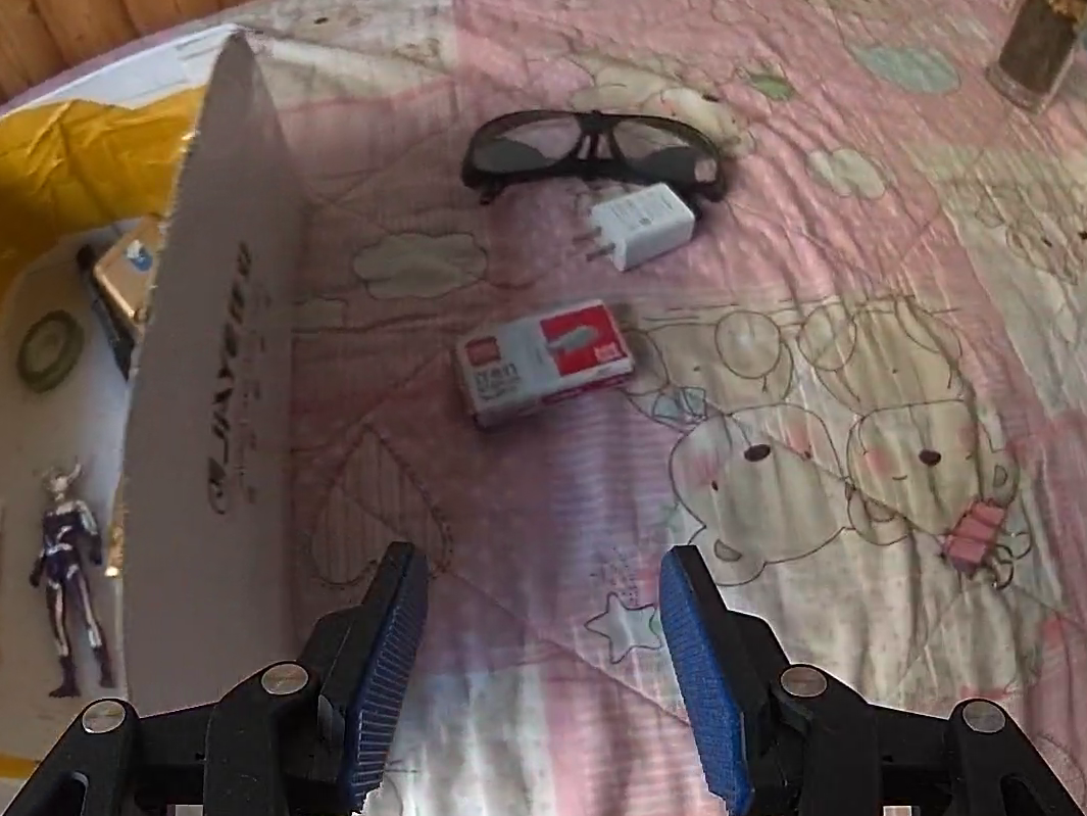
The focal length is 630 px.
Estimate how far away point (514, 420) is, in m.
0.262
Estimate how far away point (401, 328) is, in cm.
28.4
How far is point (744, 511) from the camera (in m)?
0.241
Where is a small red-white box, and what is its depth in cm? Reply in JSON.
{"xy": [515, 368], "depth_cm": 25.8}
